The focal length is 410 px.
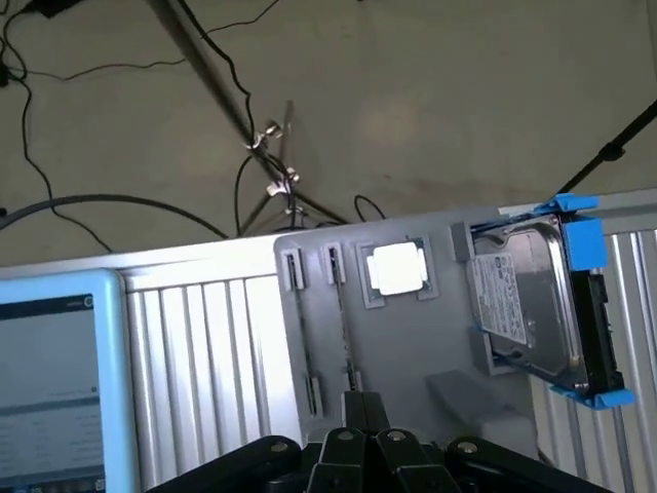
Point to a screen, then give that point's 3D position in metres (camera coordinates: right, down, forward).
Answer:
(51, 380), at (-0.233, 0.109, 0.338)

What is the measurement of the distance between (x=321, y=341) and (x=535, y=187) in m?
1.11

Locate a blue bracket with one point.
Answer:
(586, 244)

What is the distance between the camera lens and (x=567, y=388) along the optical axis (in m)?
0.23

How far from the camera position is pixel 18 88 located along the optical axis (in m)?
1.26

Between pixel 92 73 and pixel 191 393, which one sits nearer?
pixel 191 393

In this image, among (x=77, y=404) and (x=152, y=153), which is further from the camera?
(x=152, y=153)

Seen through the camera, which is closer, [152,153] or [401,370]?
[401,370]

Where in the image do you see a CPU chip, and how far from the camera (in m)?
[395, 269], 0.348 m

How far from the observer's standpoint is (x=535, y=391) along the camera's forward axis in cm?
36.6

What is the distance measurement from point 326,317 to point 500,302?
0.472 feet

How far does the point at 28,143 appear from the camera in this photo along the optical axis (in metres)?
1.25

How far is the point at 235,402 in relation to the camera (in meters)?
0.37

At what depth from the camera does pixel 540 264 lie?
9.10 inches

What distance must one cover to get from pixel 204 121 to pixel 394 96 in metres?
0.59

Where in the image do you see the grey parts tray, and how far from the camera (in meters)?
(411, 349), 0.358 meters

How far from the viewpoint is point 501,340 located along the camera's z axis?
0.995 feet

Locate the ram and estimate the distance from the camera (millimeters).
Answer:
(345, 343), 354 millimeters

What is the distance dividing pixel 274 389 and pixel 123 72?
127.8 cm

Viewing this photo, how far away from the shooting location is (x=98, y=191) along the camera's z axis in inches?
48.49

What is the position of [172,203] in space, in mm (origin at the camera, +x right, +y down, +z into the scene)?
(-471, -145, 1226)

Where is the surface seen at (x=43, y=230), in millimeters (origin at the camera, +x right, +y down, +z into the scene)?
(-869, -64, 1223)
